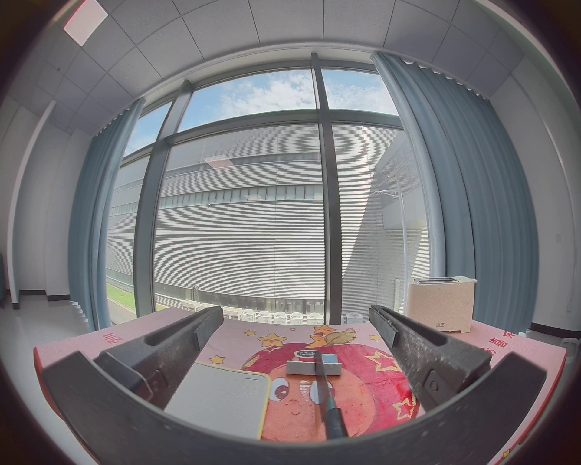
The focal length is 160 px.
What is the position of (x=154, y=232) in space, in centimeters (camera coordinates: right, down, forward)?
(-115.5, -0.7, 109.1)

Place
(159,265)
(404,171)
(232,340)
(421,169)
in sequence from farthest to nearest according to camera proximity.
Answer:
1. (159,265)
2. (404,171)
3. (421,169)
4. (232,340)

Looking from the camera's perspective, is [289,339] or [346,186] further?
[346,186]

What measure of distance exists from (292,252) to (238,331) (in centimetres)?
53.3

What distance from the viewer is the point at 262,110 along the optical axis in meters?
1.048

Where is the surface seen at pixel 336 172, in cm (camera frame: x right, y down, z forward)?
(26.0, -34.4, 84.5)

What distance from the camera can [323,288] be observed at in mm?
863

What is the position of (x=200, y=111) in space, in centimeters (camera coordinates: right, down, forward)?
(-87.4, -118.0, 116.6)

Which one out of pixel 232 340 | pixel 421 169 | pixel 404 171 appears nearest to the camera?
pixel 232 340

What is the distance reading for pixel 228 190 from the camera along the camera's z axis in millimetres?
1005

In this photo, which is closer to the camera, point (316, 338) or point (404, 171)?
point (316, 338)

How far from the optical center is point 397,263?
2.634 ft

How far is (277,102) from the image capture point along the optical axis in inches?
40.88

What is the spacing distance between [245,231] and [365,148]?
0.934 metres

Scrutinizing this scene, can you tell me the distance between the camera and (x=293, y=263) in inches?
35.42

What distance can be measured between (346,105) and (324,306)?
4.631 ft

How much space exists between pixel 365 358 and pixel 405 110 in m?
1.366

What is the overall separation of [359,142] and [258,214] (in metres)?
0.809

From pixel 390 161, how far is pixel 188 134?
63.09 inches

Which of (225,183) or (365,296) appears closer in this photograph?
(365,296)

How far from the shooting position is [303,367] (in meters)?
0.268

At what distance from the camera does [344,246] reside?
849 mm

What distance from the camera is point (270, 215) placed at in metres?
0.948
